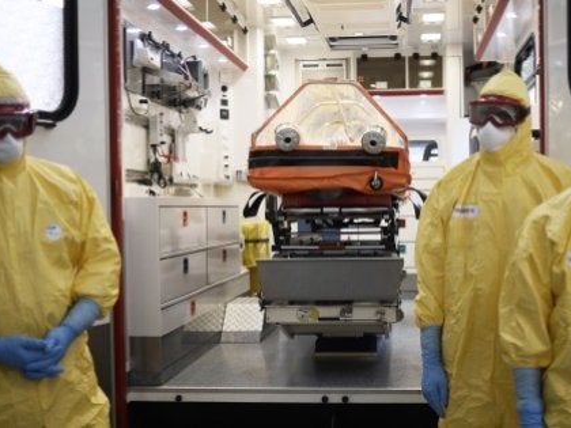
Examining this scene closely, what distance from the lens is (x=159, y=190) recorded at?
626 centimetres

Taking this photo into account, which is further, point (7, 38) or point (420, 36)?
point (420, 36)

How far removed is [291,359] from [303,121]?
1.52 meters

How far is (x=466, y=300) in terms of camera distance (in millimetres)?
2460

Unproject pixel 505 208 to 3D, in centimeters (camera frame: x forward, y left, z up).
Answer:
(250, -79, 2)

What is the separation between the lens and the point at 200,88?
22.3 feet

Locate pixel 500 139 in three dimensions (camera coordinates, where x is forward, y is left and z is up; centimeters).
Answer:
(248, -77, 27)

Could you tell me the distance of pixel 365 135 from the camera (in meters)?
3.93

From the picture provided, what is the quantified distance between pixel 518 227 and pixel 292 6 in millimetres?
5463

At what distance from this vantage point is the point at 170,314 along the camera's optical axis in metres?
3.98

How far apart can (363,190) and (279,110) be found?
33.6 inches

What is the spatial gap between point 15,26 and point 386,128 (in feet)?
7.08

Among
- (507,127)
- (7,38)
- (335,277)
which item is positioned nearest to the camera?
(507,127)

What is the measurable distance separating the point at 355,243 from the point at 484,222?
177 centimetres

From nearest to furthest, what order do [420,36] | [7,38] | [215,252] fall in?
[7,38] → [215,252] → [420,36]

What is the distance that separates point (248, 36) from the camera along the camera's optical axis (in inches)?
364

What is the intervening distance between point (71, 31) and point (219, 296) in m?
2.39

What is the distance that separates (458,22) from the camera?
929 cm

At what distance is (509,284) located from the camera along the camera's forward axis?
201 centimetres

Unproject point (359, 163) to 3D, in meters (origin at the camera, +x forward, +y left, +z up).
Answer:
(3.89, -0.41, 0.28)

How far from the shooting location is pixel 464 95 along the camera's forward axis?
10.7 meters

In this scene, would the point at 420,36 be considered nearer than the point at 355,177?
No
